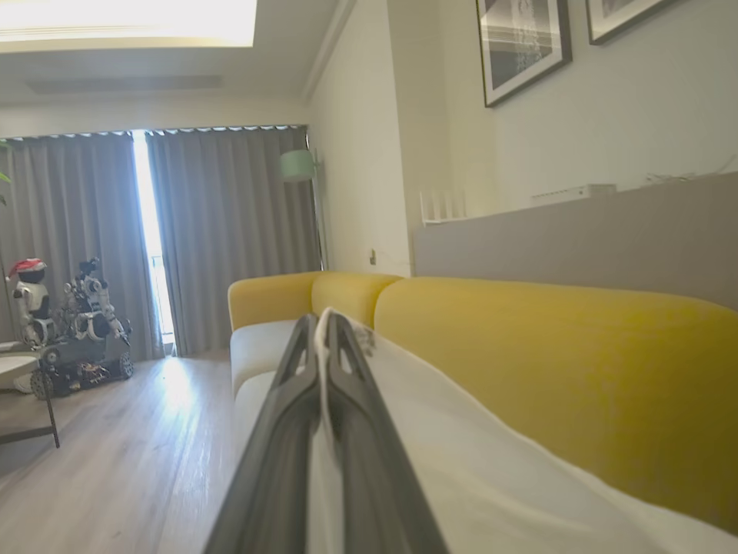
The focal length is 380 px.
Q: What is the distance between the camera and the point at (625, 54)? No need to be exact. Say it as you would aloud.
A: one hundred fifteen centimetres
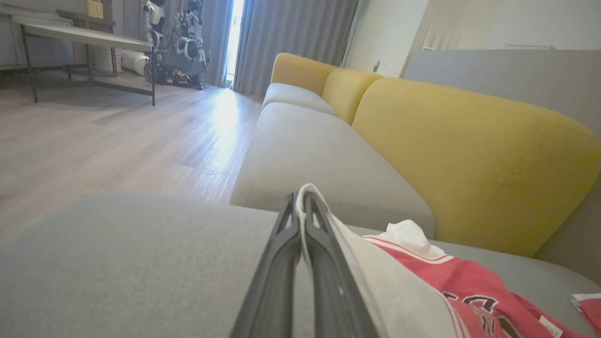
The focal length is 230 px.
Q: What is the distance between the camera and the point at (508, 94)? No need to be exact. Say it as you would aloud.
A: eighty-seven centimetres
